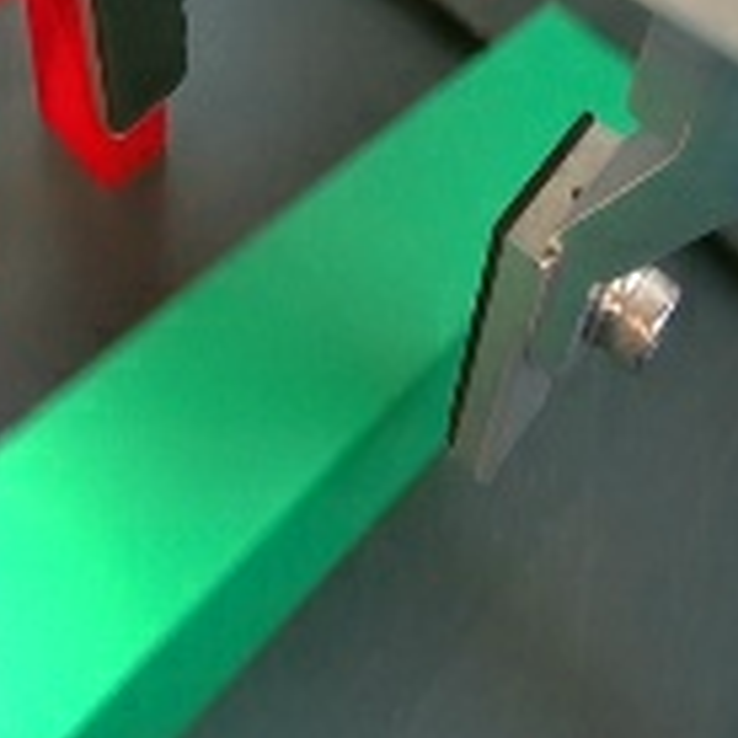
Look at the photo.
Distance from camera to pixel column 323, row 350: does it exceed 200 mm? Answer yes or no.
No
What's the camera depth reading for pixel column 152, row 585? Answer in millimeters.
Pixel column 152, row 585 sits about 122 mm away.
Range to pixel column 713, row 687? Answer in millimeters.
Approximately 176 mm.
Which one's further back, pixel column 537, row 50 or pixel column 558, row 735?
Pixel column 537, row 50, by depth.
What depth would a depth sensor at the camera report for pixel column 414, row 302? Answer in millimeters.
Around 160 mm.
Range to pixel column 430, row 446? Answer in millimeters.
Roughly 181 mm.
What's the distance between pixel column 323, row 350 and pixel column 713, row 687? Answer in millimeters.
I get 95 mm.
